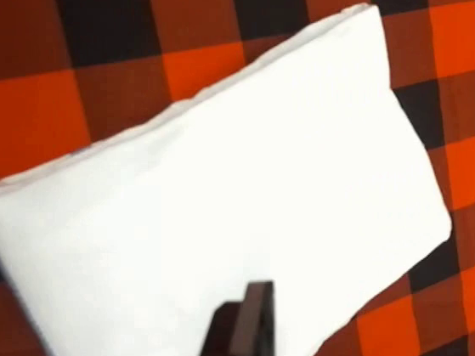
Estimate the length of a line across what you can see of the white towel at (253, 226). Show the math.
Actual size ≈ 21.6 cm
Edge pixels: (39, 335), (420, 143)
Apparent size = sqrt((420 - 39)^2 + (335 - 143)^2) = 427 px
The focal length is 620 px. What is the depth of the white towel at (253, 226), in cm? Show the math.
Depth = focal length * actual size / apparent size = 620 * 21.6 / 427 = 31.4 cm
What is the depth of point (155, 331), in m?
0.289
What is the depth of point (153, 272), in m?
0.286
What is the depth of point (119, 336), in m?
0.281
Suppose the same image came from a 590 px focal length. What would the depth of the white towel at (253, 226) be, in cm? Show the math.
Depth = focal length * actual size / apparent size = 590 * 21.6 / 427 = 29.8 cm
